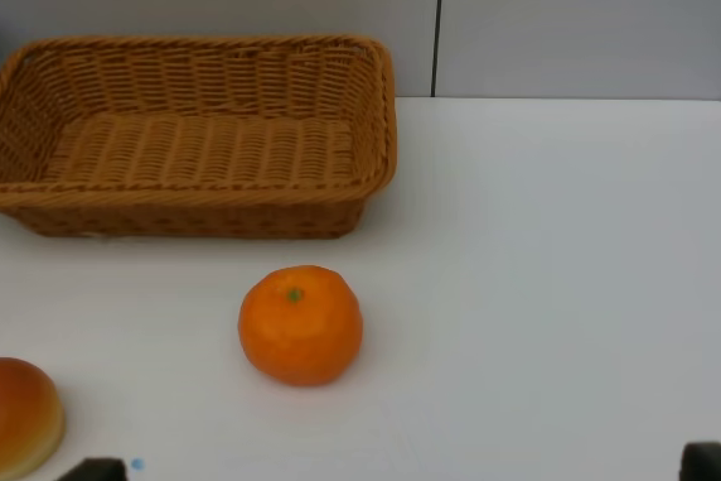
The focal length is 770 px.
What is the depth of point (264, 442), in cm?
42.9
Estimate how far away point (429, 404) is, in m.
0.447
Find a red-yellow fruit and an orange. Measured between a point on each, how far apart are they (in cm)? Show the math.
Red-yellow fruit: pixel (14, 418), depth ~ 38.7 cm
Orange: pixel (300, 326), depth ~ 42.9 cm
Gap in the image plane ~ 14.4 cm
Depth gap = 42.9 - 38.7 = 4.2 cm
Straight-line distance = sqrt(gap in the image plane**2 + depth gap**2) = sqrt(14.4**2 + 4.2**2) = 15.0 cm
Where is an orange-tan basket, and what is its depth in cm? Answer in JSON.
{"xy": [184, 133], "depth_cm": 60.9}
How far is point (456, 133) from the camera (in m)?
0.622
